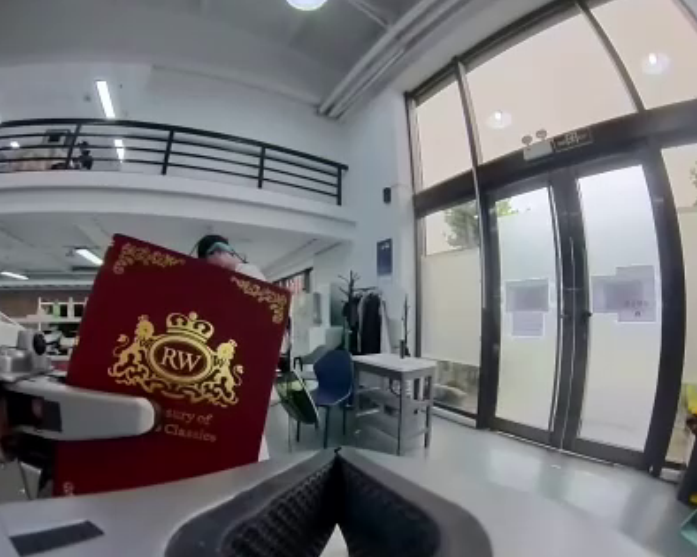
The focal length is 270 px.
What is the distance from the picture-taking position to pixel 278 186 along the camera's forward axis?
3.931m

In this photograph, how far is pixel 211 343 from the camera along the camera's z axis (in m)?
0.189

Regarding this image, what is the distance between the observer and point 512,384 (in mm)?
2272

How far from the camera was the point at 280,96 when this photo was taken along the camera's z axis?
4248 mm

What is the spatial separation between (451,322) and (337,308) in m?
1.642

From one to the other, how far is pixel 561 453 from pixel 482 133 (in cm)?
337.6

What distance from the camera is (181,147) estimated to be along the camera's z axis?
10.622 ft

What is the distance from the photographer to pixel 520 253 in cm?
237.7

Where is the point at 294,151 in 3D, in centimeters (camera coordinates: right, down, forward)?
(-82.5, -202.0, 406.7)

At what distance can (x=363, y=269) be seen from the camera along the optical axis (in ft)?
12.922

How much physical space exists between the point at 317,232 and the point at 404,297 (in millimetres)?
1655

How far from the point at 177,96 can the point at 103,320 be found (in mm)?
4864

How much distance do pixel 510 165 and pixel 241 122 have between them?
146.58 inches

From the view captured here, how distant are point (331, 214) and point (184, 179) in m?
2.026

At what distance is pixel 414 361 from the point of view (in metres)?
2.346

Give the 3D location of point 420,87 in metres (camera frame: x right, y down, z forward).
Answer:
(1.075, -2.900, 3.660)

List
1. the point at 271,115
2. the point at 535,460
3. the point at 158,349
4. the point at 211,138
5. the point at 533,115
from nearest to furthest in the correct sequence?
the point at 158,349 < the point at 535,460 < the point at 533,115 < the point at 211,138 < the point at 271,115

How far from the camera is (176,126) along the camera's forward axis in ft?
10.465

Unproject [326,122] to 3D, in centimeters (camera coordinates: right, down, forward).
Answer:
(-37.9, -285.0, 465.2)

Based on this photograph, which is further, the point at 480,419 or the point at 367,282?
the point at 367,282

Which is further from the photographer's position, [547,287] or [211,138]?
[211,138]

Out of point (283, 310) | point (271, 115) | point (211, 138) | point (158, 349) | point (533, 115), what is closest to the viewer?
point (158, 349)

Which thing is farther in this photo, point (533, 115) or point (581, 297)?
point (533, 115)
